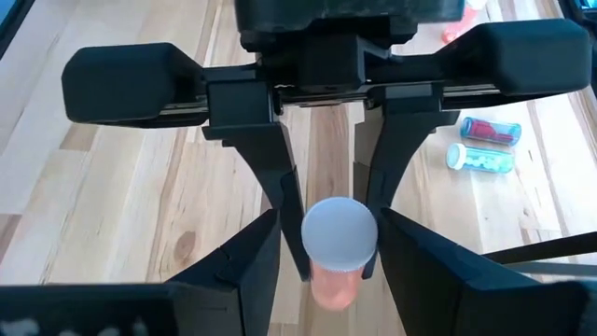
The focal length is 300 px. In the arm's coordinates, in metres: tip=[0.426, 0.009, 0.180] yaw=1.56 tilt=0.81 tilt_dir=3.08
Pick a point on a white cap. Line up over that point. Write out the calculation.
White cap: pixel (339, 229)
Spot straight below the gripper: (334, 219)
Gap right in the picture ≈ 0.000 m
Gap up in the picture ≈ -0.005 m
Picture right, in the arm's axes = (cos(yaw), sin(yaw)) = (cos(1.56), sin(1.56)) = (0.011, 1.000)
Picture up, in the arm's axes = (-sin(yaw), cos(yaw)) = (-1.000, 0.011)
Move = gap right * picture right + gap up * picture up = 0.000 * (0.011, 1.000) + (-0.005) * (-1.000, 0.011) = (0.005, 0.000) m
New position = tip + move = (0.426, 0.009) + (0.005, 0.000) = (0.431, 0.009) m
Distance to move = sqrt(0.005^2 + 0.000^2) = 0.005 m
Lined up before moving (within 0.02 m)? 0.005 < 0.02, so yes
